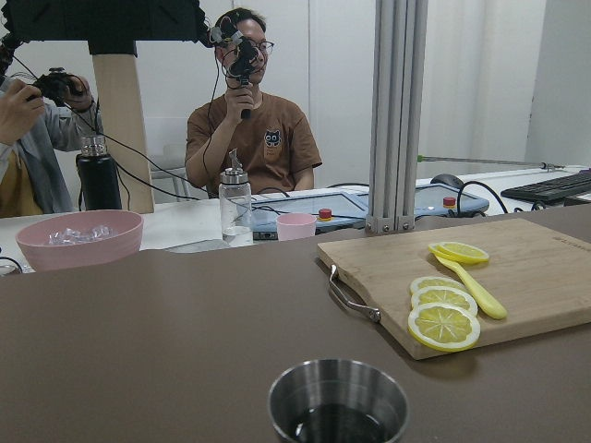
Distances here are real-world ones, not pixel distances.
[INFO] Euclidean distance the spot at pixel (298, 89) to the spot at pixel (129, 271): 2162 millimetres
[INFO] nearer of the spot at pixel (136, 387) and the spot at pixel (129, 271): the spot at pixel (136, 387)
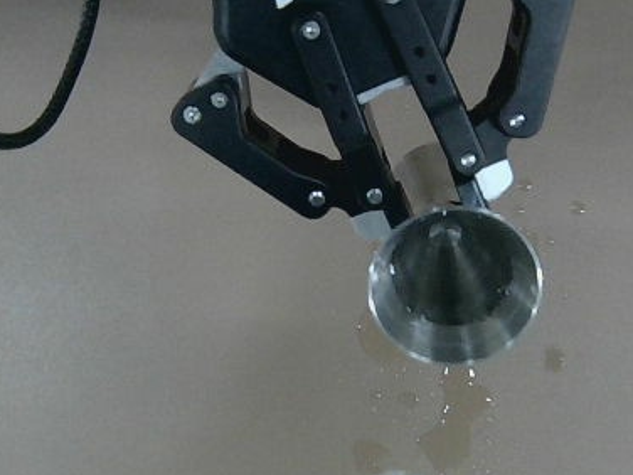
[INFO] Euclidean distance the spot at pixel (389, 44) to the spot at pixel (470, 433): 280 millimetres
